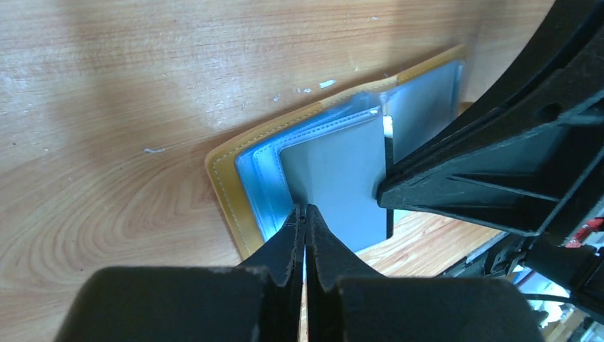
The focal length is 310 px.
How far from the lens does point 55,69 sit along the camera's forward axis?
0.290 feet

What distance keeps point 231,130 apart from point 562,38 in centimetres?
14.0

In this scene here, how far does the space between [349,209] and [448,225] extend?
0.157m

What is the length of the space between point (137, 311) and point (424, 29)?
0.582ft

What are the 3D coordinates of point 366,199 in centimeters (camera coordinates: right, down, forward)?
(3.1, 1.3, 16.3)

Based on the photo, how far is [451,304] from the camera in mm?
31

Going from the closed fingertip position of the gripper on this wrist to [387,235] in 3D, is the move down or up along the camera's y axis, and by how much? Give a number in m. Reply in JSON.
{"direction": "down", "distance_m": 0.019}

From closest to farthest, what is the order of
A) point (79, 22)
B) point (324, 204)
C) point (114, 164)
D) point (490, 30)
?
point (79, 22)
point (114, 164)
point (324, 204)
point (490, 30)

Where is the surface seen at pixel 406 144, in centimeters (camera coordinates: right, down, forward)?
(5.6, -1.7, 17.5)

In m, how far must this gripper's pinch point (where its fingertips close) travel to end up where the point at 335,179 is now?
0.021

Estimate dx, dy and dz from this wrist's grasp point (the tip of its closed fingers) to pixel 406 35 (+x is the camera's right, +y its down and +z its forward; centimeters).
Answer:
(5.2, -8.8, 0.7)

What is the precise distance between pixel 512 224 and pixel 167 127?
16.6 cm

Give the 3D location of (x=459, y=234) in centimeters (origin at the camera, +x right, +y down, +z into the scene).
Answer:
(14.9, 5.9, 29.9)

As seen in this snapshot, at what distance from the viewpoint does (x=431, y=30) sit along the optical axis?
0.165 m

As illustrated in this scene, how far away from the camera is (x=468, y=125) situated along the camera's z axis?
14.4 centimetres

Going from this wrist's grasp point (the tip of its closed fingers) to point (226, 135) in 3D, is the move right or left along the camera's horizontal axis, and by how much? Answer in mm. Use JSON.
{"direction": "left", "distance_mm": 32}

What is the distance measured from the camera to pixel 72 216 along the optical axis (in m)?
0.107

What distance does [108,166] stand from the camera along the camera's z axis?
10.7cm

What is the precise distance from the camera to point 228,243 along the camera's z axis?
0.149 meters

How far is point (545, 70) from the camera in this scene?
127mm

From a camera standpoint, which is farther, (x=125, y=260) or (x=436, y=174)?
(x=436, y=174)

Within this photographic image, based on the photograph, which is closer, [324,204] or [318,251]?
[318,251]

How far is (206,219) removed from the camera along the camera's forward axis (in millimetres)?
137

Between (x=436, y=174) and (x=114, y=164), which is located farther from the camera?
(x=436, y=174)

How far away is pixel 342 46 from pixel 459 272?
30.2 centimetres

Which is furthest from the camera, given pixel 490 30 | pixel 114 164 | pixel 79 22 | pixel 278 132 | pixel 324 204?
pixel 490 30

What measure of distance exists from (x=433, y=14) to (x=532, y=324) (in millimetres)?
170
